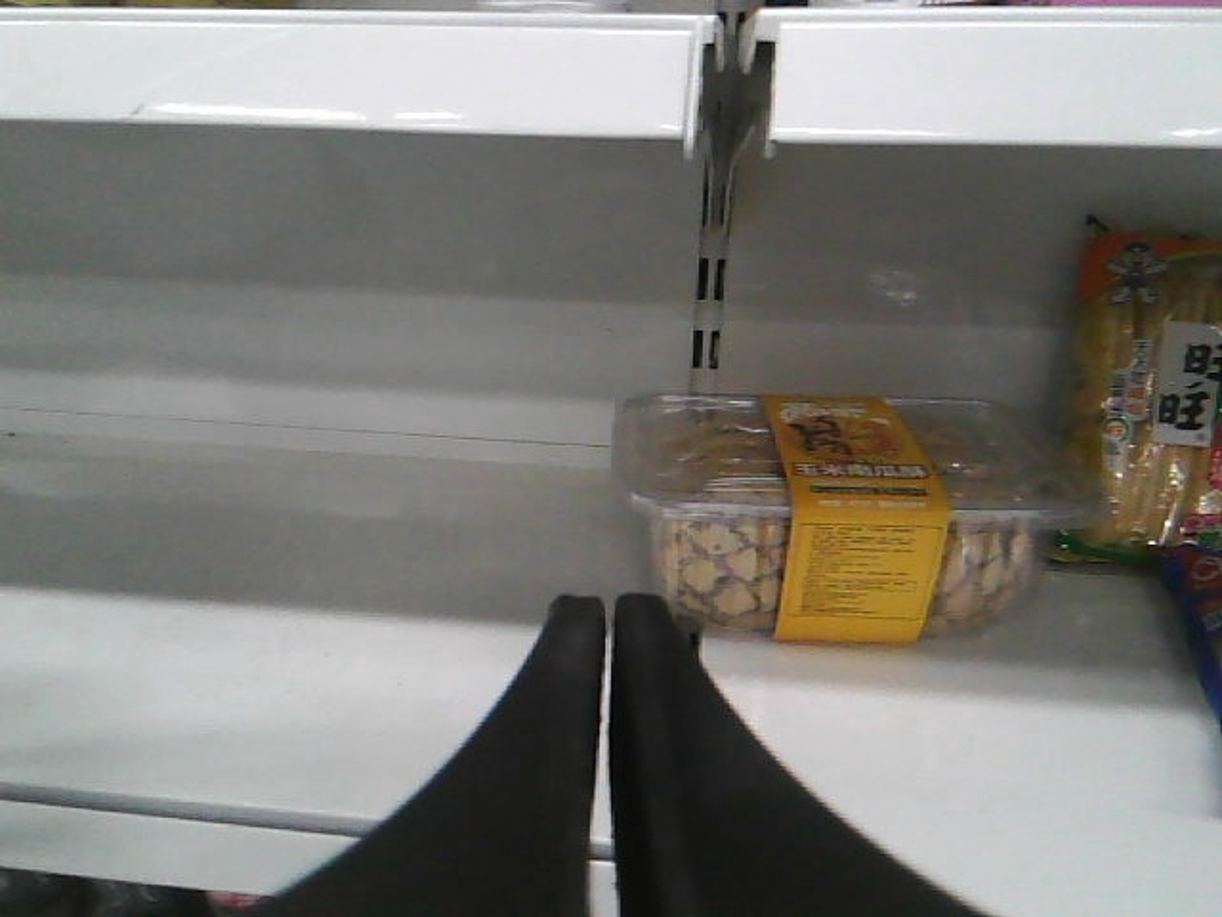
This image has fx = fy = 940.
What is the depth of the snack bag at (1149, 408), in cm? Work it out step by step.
True size ≈ 18.6 cm
Endpoints: (1139, 560), (1162, 238)
Size in the image = √((1162 − 1139)² + (560 − 238)²) = 323 px
Distance from the camera = focal length × true size ÷ size in the image = 940 × 18.6 ÷ 323 = 54.1 cm
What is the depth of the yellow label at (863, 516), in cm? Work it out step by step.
True size ≈ 7.1 cm
Endpoints: (793, 520), (949, 513)
Size in the image = √((949 − 793)² + (520 − 513)²) = 156 px
Distance from the camera = focal length × true size ÷ size in the image = 940 × 7.1 ÷ 156 = 42.8 cm
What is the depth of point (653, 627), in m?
0.106
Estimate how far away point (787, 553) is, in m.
0.453
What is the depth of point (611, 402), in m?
0.670
